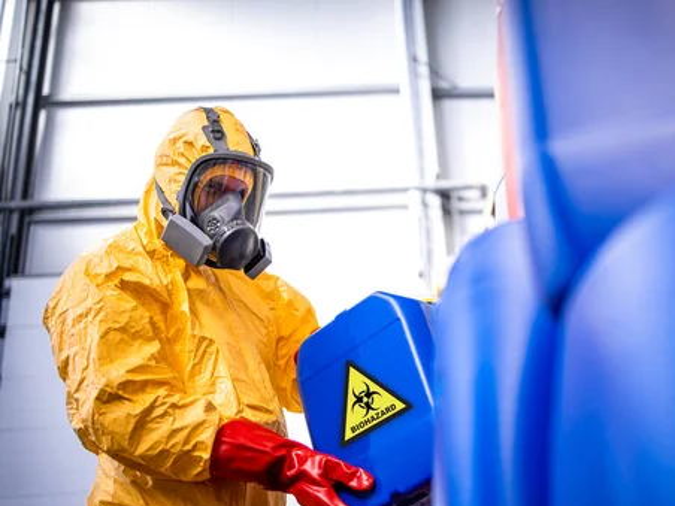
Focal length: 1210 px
Input: With the gripper opened to 0.1 meters, will the full face respirator mask seen at [220, 208] fit between the fingers?
Options: Yes | No
Output: No
Input: Estimate how far from the lens the suit sleeve seen at [138, 378] is.
Options: 2.06 meters | 1.16 meters | 0.65 meters | 0.37 meters
Output: 2.06 meters
Input: Okay, and how long is the full face respirator mask seen at [220, 208]?
Options: 0.94 meters | 0.53 meters | 0.29 meters
Output: 0.29 meters
Input: The full face respirator mask seen at [220, 208] and the blue plastic jerrycan seen at [378, 406]: which one is nearer to the camera?
Options: the blue plastic jerrycan | the full face respirator mask
Output: the blue plastic jerrycan
